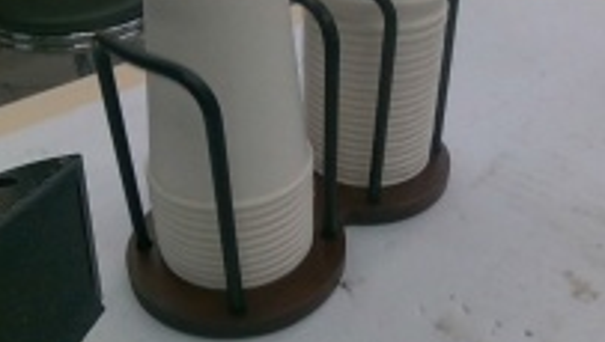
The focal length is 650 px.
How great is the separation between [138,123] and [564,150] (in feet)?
0.925

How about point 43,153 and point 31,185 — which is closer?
point 31,185

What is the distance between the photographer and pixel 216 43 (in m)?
0.236

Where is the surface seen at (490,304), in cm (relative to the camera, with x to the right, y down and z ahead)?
(9.0, 6.4, 30.4)

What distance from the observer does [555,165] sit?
0.401 m

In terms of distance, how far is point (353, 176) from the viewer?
357 millimetres

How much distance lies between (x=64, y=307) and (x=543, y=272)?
0.283 m

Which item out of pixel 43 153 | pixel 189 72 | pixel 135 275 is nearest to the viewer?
pixel 189 72

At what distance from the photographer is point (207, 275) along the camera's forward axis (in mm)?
294

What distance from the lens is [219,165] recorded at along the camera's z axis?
0.240m

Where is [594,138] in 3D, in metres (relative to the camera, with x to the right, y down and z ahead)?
(0.199, -0.022, 0.427)

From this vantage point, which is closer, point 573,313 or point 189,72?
point 189,72

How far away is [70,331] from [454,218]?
0.961 ft

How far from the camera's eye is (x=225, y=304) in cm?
29.0

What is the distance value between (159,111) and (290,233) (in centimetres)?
8.0

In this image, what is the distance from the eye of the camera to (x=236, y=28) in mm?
235

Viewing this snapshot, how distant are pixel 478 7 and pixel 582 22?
0.322ft

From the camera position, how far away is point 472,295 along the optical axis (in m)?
0.309

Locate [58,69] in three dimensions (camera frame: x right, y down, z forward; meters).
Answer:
(-0.696, -0.290, 1.897)

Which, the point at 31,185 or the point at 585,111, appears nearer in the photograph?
the point at 31,185

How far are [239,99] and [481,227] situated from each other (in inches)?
6.65

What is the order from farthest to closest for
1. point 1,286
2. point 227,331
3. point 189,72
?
1. point 227,331
2. point 189,72
3. point 1,286

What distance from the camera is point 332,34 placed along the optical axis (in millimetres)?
270
